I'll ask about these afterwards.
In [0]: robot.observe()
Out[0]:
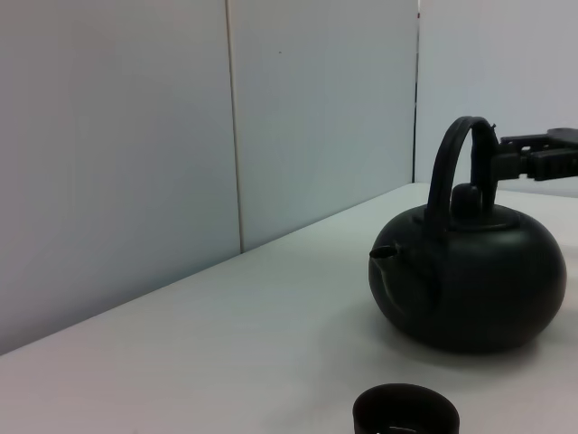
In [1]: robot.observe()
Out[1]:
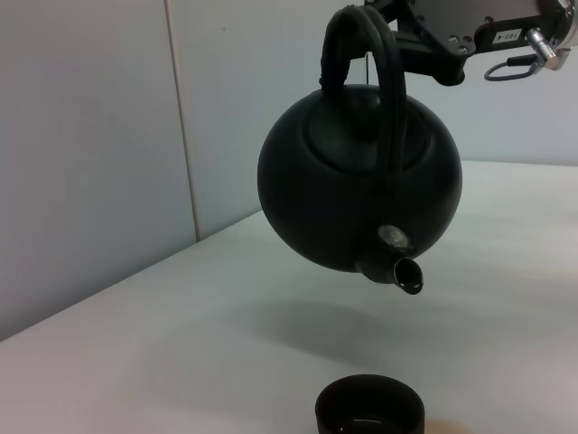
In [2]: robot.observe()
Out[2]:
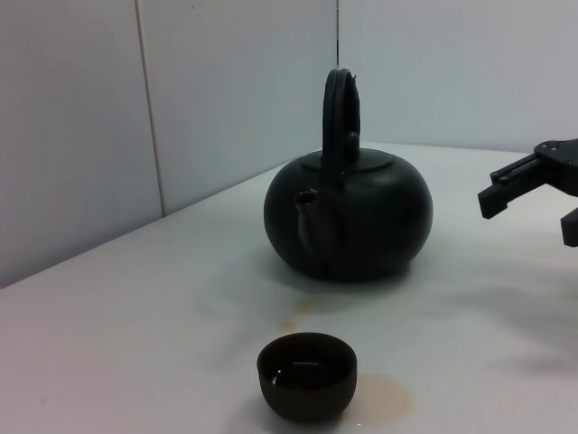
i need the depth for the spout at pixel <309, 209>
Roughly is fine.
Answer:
0.37 meters
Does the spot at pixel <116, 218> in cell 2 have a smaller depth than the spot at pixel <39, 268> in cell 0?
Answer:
No
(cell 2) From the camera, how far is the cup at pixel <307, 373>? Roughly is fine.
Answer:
0.30 meters
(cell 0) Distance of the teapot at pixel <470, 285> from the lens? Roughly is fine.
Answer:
0.35 meters
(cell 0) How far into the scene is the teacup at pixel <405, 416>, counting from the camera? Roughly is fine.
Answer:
0.29 meters
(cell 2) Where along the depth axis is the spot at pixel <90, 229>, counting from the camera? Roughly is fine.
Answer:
0.52 meters
